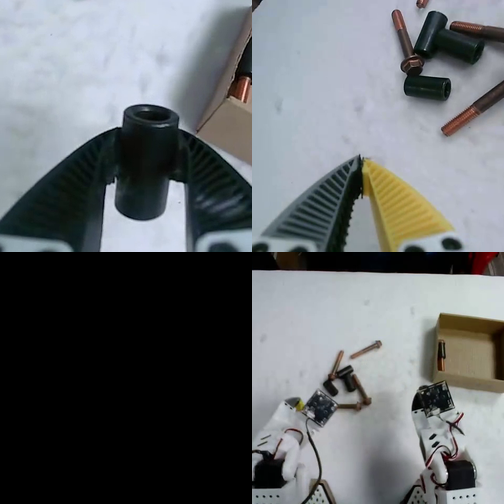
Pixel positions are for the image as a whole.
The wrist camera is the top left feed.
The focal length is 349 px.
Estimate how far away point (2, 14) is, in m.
0.236
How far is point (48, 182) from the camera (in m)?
0.099
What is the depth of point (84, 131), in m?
0.206
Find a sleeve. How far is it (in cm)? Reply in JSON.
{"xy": [145, 169], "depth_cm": 11.8}
